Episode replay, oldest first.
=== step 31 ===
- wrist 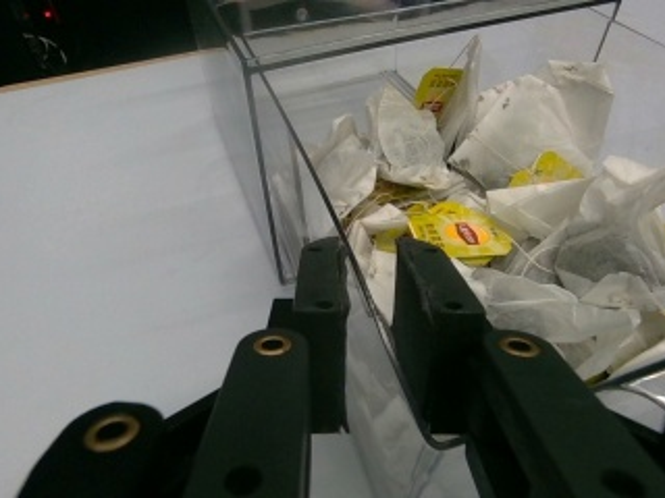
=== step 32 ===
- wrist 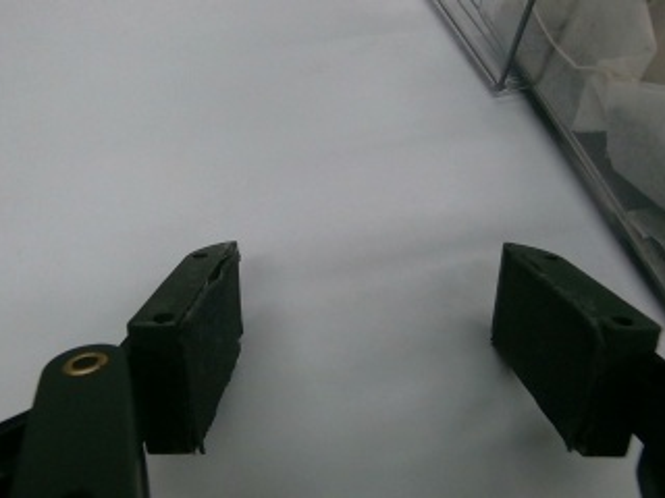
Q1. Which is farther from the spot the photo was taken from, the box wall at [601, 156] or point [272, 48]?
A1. point [272, 48]

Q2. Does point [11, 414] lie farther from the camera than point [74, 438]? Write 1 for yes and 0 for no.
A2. 1

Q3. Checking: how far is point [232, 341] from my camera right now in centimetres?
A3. roughly 8.7 cm

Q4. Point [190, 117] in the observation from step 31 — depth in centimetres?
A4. roughly 33.7 cm

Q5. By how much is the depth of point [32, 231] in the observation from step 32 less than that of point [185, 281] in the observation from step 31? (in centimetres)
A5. 10.5 cm

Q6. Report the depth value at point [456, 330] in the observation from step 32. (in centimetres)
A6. roughly 11.0 cm

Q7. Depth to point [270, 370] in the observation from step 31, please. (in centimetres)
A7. roughly 6.4 cm

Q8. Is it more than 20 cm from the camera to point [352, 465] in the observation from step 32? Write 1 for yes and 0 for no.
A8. 0

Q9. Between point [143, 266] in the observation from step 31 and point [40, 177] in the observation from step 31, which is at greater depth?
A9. point [40, 177] in the observation from step 31

